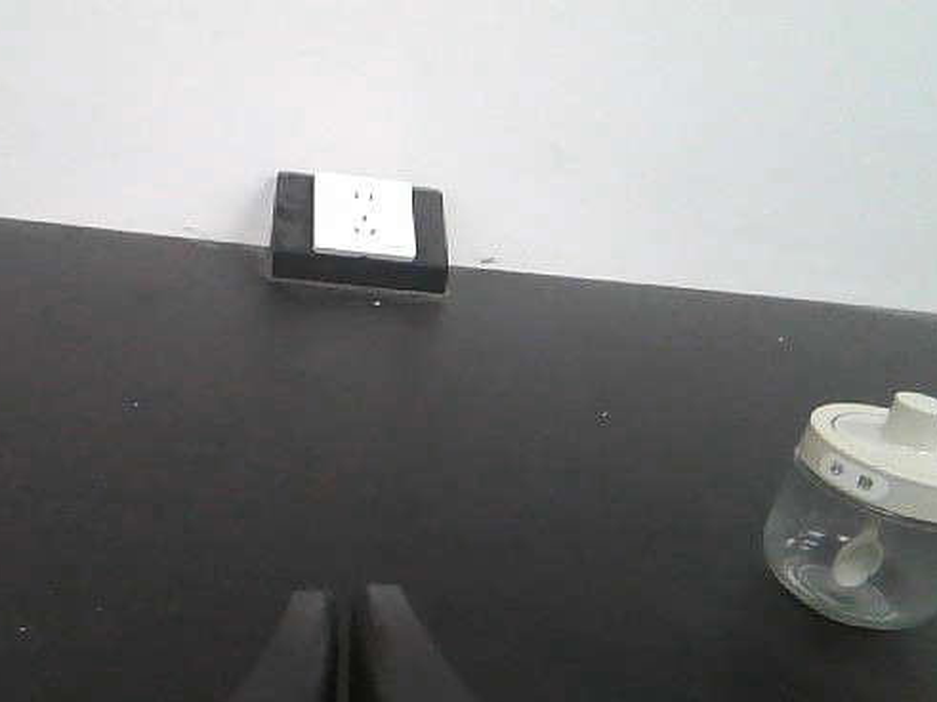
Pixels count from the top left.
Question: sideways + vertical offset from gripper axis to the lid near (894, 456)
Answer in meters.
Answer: right 0.23 / down 0.09

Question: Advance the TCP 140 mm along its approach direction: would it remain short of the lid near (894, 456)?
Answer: yes

